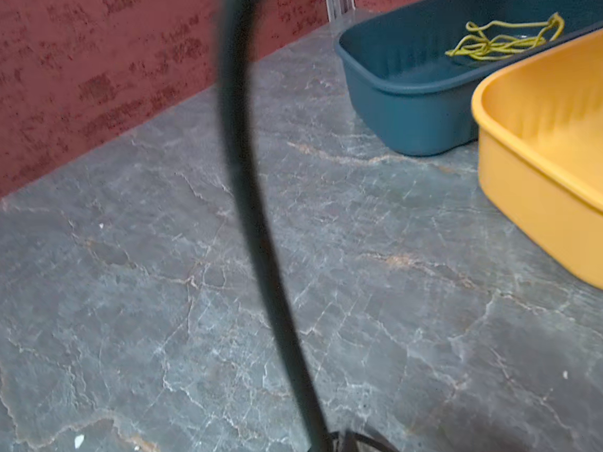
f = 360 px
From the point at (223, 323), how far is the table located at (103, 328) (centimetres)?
Roughly 9.0 centimetres in a straight line.
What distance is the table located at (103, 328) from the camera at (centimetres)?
Looks like 25.9 centimetres.
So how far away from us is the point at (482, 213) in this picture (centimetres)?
That's 24.8 centimetres.
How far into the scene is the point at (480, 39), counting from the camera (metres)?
The point at (480, 39) sits about 0.388 metres away.
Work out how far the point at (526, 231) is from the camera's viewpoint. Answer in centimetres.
21.4 centimetres from the camera.
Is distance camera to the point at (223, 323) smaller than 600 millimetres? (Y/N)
Y
